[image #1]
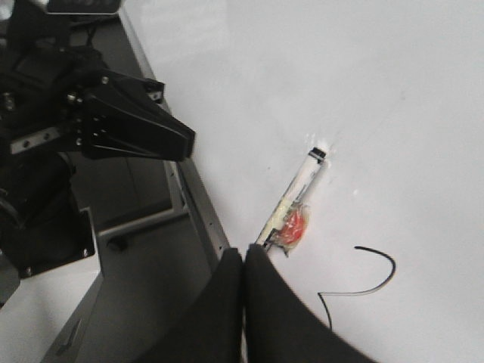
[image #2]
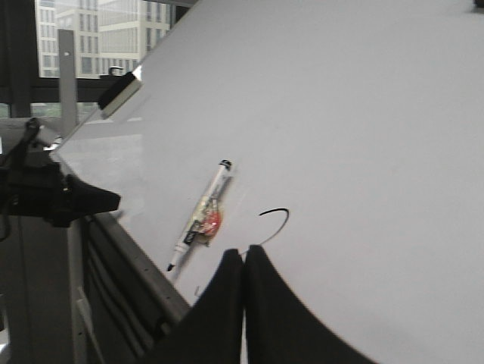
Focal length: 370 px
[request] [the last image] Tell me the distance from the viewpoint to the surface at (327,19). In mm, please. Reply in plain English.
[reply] The range from the camera to the surface at (327,19) is 539 mm.
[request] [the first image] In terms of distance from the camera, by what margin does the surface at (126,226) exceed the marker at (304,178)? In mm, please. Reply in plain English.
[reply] Subtracting the depth of the marker at (304,178) from that of the surface at (126,226) gives 1035 mm.
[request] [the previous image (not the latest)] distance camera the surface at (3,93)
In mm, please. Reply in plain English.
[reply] The surface at (3,93) lies at roughly 230 mm from the camera.
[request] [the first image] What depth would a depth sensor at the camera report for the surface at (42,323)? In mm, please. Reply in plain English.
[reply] The distance from the camera to the surface at (42,323) comes out to 470 mm.
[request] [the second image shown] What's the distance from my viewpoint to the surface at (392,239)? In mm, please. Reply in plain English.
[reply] The surface at (392,239) is at a depth of 285 mm.
